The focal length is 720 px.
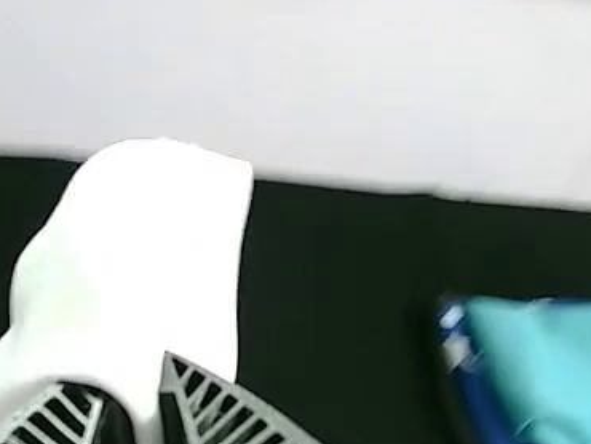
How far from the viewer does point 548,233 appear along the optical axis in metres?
0.742

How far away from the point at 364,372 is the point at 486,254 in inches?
7.88

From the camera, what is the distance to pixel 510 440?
536 mm

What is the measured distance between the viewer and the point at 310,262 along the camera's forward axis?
0.696m

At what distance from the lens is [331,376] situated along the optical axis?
0.579 metres

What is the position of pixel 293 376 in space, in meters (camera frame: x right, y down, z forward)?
(-0.002, 0.123, 0.575)

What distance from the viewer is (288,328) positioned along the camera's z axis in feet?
2.038

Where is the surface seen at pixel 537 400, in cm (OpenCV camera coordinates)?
(17.5, 13.0, 54.8)

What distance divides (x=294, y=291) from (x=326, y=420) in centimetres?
15.0

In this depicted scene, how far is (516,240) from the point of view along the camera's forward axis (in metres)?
0.733

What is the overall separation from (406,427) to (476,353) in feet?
0.326

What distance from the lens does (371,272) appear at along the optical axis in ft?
2.252

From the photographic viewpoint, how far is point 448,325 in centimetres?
62.6

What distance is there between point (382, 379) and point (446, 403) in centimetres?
5.0

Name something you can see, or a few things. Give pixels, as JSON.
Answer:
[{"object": "white shirt", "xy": [146, 253]}]
